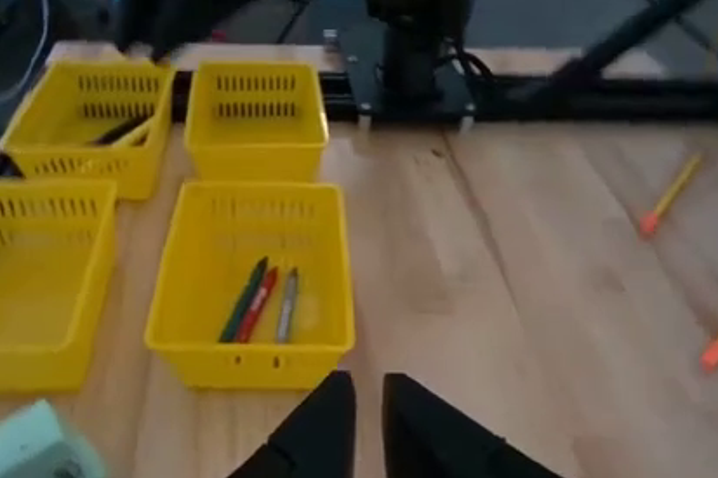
Operator: Find the depth of the grey pen. Use millimeters.
Robot: approx. 410 mm
Operator: To get my fingers lined up with the grey pen, which way and how far do I move sideways? Use millimeters.
Robot: left 35 mm
